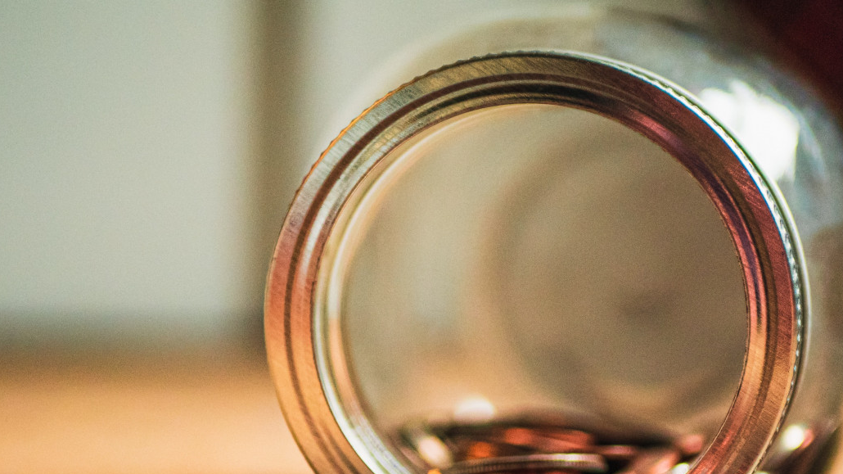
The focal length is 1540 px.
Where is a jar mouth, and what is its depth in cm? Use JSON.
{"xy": [376, 159], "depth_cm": 21.4}
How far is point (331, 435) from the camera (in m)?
0.219
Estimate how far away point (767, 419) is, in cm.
19.8
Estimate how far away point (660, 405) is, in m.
0.313
